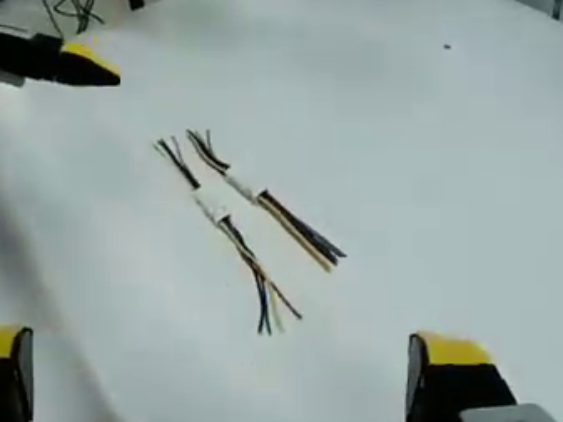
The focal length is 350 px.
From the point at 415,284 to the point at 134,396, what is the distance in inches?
6.50

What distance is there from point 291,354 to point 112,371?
3.72 inches

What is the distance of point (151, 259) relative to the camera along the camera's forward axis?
20.4cm

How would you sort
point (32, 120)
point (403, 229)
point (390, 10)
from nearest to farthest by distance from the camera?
point (403, 229), point (32, 120), point (390, 10)

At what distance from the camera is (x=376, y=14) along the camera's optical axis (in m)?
0.476

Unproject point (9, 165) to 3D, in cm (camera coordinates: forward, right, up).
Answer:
(25.9, -25.6, 3.9)

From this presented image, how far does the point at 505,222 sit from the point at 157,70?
375 millimetres

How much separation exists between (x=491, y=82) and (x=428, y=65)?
85 mm

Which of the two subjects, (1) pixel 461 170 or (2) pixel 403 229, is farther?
(1) pixel 461 170

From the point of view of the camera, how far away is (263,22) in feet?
1.462

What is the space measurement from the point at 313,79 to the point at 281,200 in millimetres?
166

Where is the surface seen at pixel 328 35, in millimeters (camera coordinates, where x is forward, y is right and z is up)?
(412, 68, 222)

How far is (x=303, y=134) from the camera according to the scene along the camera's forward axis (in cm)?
28.0

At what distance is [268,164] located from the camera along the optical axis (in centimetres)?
25.8

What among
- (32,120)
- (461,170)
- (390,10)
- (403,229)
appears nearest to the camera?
(403,229)

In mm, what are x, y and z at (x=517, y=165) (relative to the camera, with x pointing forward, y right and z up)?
(260, 212, 33)

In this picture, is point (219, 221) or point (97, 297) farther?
point (219, 221)

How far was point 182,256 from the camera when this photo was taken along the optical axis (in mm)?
207

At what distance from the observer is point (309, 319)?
183 millimetres

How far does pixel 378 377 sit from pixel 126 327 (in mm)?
138

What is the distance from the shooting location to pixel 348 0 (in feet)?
1.709

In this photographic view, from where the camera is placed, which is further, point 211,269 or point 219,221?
point 219,221

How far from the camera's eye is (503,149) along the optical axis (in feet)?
0.893
